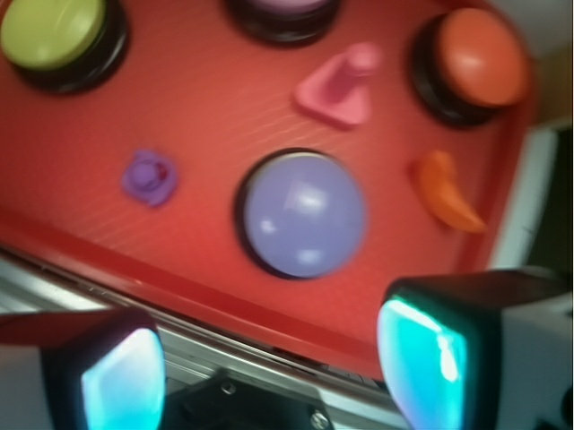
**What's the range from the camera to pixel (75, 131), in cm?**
It's about 19 cm away.

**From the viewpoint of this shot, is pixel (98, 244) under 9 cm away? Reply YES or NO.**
NO

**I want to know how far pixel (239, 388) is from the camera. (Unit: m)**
0.18 m or so.

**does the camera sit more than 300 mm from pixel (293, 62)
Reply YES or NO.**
NO

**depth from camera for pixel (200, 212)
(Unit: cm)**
Estimated at 19 cm.

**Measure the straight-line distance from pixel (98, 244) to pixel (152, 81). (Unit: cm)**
Somewhere around 11 cm.

